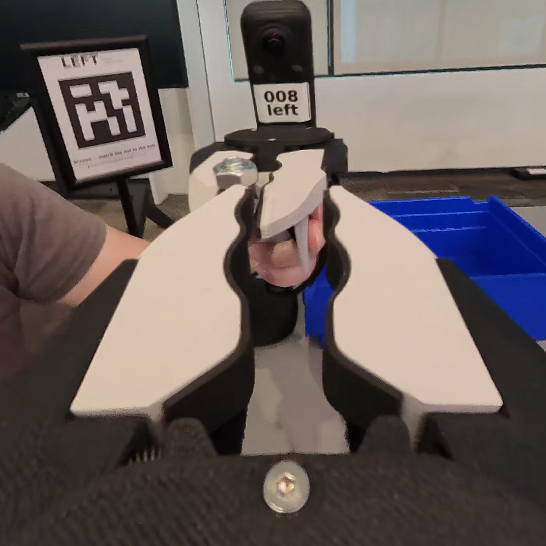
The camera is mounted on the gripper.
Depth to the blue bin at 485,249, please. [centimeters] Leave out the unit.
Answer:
60.0
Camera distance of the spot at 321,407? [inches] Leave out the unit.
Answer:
16.9
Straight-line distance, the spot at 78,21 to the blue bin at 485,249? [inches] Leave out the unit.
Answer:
57.8
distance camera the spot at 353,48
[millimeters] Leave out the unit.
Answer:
2544
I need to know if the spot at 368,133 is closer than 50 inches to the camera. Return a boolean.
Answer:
false
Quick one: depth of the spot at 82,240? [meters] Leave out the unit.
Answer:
0.447
